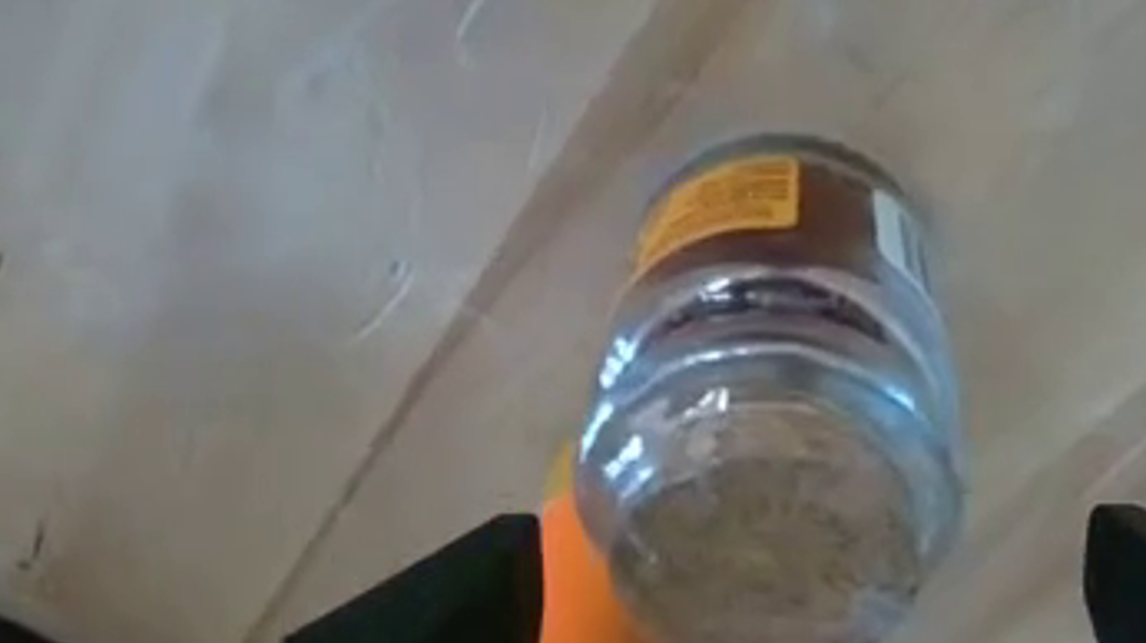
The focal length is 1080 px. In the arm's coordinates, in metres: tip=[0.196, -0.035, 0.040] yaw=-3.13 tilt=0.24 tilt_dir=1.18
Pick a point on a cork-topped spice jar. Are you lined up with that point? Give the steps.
Cork-topped spice jar: at (773, 425)
Spot straight below the gripper: (808, 550)
Offset right in the picture ≈ -0.004 m
Offset up in the picture ≈ 0.016 m
Picture right, in the arm's axes = (cos(yaw), sin(yaw)) = (cos(-3.13), sin(-3.13)) = (-1.000, -0.012)
Picture up, in the arm's axes = (-sin(yaw), cos(yaw)) = (0.012, -1.000)
Move = offset right · picture right + offset up · picture up = -0.004 · (-1.000, -0.012) + 0.016 · (0.012, -1.000) = (0.004, -0.016) m
New position = tip + move = (0.196, -0.035) + (0.004, -0.016) = (0.200, -0.051) m
Distance to move = √(0.004² + (-0.016)²) = 0.016 m
Lined up (within 0.02 m)? 0.016 < 0.02, so yes
